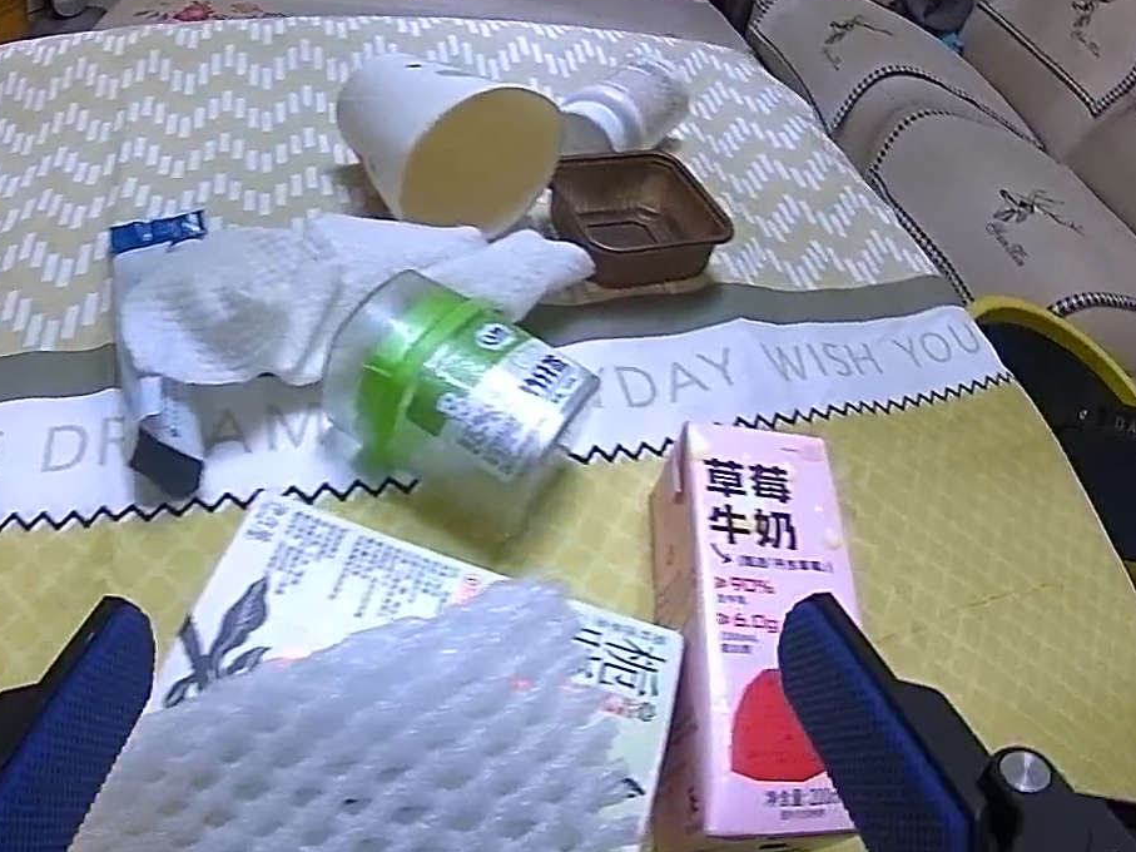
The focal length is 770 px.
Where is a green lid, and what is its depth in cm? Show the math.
Location: (413, 358)
Endpoints: (364, 444), (458, 293)
Size in the image = √((458 − 364)² + (444 − 293)²) = 178 px
True size ≈ 5.2 cm
Distance = focal length × true size / size in the image = 770 × 5.2 / 178 = 22.5 cm
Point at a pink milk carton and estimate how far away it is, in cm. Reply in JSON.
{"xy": [753, 635], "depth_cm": 17.4}
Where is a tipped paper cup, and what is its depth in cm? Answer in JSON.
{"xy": [451, 147], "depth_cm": 27.3}
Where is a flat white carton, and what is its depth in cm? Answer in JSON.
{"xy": [326, 587], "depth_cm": 17.9}
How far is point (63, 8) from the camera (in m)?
1.926
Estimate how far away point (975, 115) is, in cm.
126.0
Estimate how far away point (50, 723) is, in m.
0.076
